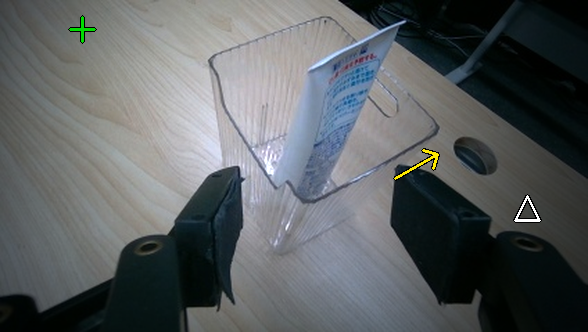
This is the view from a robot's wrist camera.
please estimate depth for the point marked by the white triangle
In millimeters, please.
298
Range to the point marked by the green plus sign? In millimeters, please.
318
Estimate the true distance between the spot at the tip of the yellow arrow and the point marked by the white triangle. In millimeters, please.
100
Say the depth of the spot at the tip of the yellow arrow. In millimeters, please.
315
